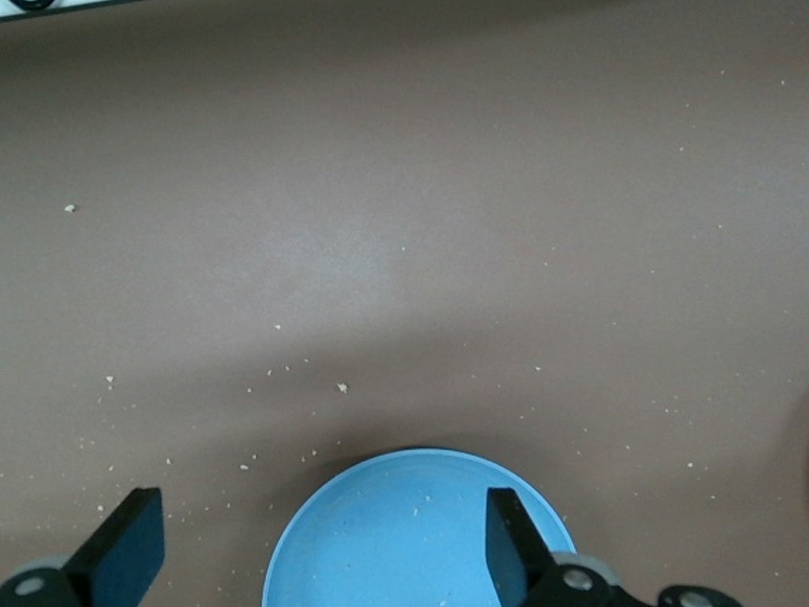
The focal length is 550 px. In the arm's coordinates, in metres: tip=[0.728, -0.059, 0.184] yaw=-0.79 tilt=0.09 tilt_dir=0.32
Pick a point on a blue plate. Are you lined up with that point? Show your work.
Blue plate: at (382, 548)
Where the gripper would land: (334, 386)
Error right in the picture ≈ 0.029 m
Error up in the picture ≈ -0.103 m
Picture right, in the arm's axes = (cos(yaw), sin(yaw)) = (cos(-0.79), sin(-0.79)) = (0.704, -0.710)
Picture up, in the arm's axes = (-sin(yaw), cos(yaw)) = (0.710, 0.704)
Move = error right × picture right + error up × picture up = 0.029 × (0.704, -0.710) + (-0.103) × (0.710, 0.704) = (-0.053, -0.093) m
New position = tip + move = (0.728, -0.059) + (-0.053, -0.093) = (0.675, -0.152) m
Distance to move = √((-0.053)² + (-0.093)²) = 0.107 m
Lined up (within 0.02 m)? 0.107 ≥ 0.02, so no
